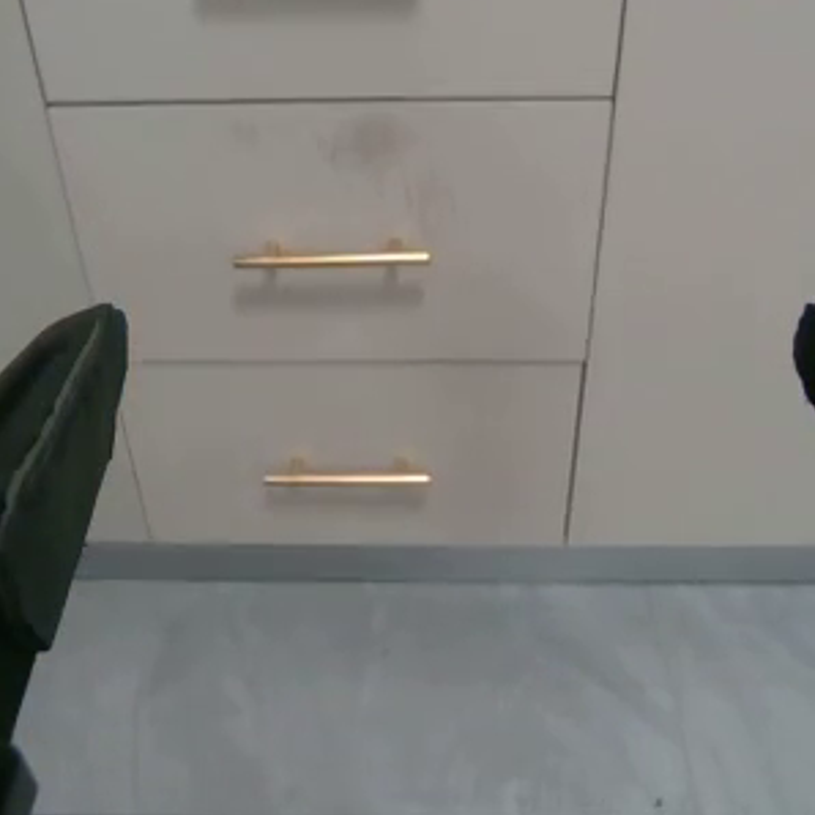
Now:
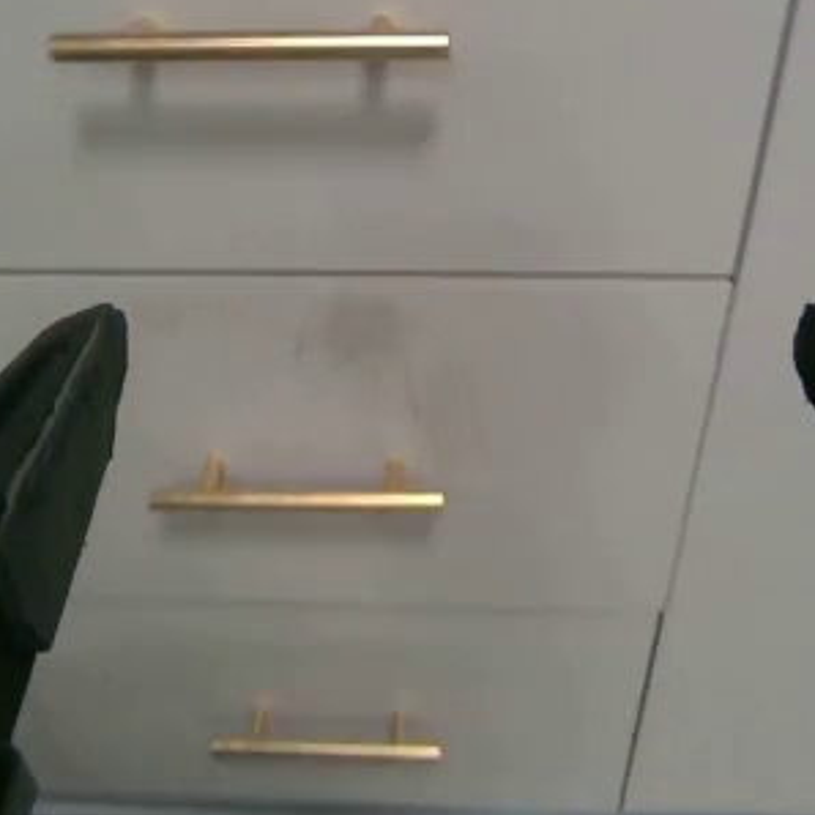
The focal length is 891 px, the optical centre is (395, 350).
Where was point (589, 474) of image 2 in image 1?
[525, 246]
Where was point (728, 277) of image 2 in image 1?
[609, 97]
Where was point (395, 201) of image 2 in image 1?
[394, 44]
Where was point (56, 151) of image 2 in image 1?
[186, 13]
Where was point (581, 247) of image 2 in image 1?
[511, 74]
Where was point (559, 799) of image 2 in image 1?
[520, 546]
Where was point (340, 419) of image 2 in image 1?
[359, 205]
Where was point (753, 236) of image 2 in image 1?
[617, 65]
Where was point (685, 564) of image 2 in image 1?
[596, 321]
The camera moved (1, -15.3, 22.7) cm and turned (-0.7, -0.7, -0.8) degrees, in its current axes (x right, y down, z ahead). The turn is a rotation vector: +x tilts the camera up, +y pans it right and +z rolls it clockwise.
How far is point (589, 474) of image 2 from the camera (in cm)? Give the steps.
In image 1: (525, 246)
Lens distortion: small
Corrected for the turn = (525, 246) rotated by (0.7, 0.7, 0.8) degrees = (538, 237)
Disparity in y = 237 - 474 = -237 px
Pixels from centre = 237 - 350 = -113 px
Depth = (focal length * move down - pixels from centre * move ahead) / disparity = (891 * (-15.3) - (-113) * 22.7) / (-237) = (-13632.3 - (-2565.1)) / (-237) = -11067.2 / (-237) = 46.7 cm
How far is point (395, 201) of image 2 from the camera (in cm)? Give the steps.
In image 1: (394, 44)
Lens distortion: small
Corrected for the turn = (394, 44) rotated by (0.7, 0.7, 0.8) degrees = (409, 32)
Disparity in y = 32 - 201 = -169 px
Pixels from centre = 32 - 350 = -318 px
Depth = (focal length * move down - pixels from centre * move ahead) / disparity = (891 * (-15.3) - (-318) * 22.7) / (-169) = (-13632.3 - (-7218.6)) / (-169) = -6413.7 / (-169) = 38.0 cm
